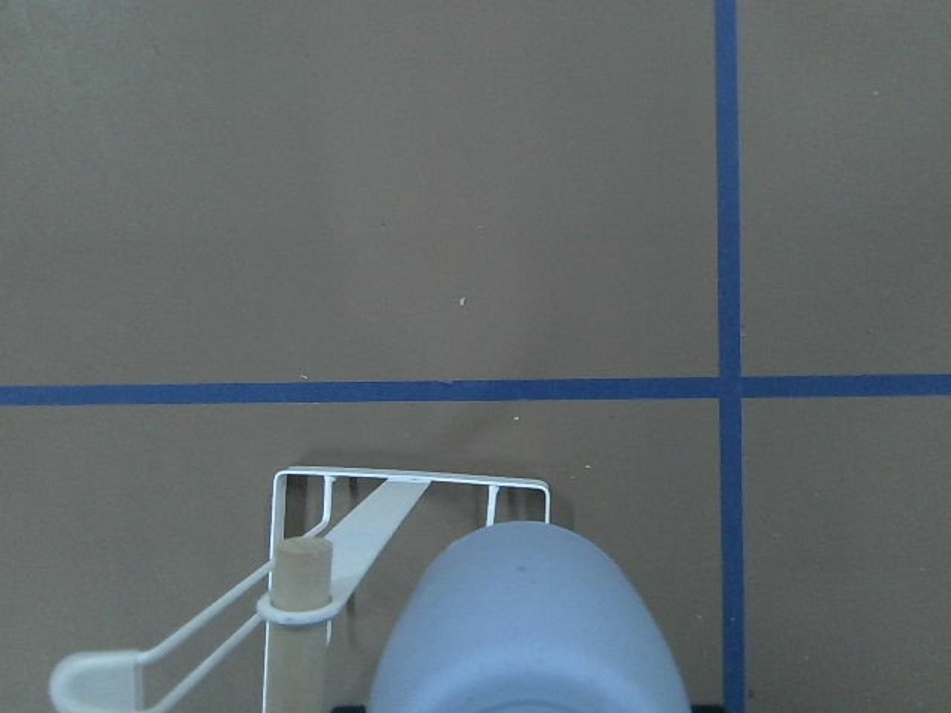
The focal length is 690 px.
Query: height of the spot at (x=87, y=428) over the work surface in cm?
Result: 0.0
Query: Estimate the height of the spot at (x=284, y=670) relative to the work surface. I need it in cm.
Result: 17.6
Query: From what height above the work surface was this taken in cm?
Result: 33.2
